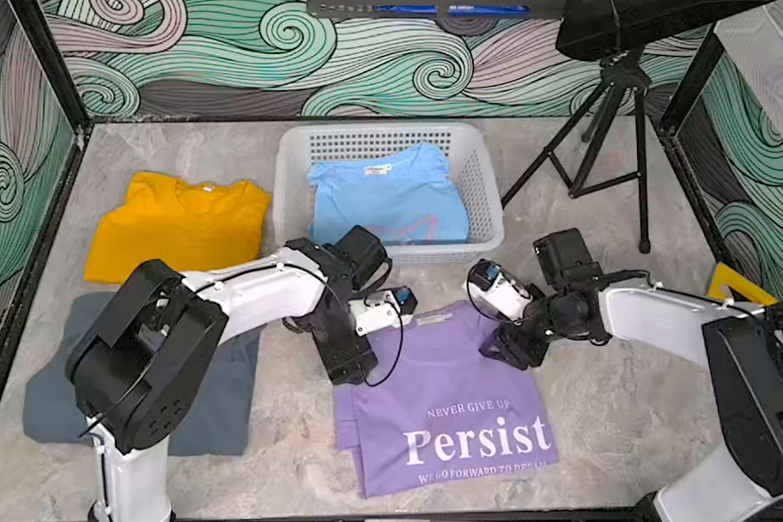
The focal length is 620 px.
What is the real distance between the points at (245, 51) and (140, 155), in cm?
28.5
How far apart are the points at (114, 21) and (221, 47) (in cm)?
19.0
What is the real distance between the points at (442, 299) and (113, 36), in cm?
74.1
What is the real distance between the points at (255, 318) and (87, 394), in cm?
15.3
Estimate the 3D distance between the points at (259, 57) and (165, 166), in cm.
27.2
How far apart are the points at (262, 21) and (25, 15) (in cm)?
39.7
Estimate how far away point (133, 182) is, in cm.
111.5
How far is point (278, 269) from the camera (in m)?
0.626
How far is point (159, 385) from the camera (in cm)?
48.5
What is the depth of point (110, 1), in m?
1.078
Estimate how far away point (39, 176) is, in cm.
113.9
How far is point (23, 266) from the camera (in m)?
1.071
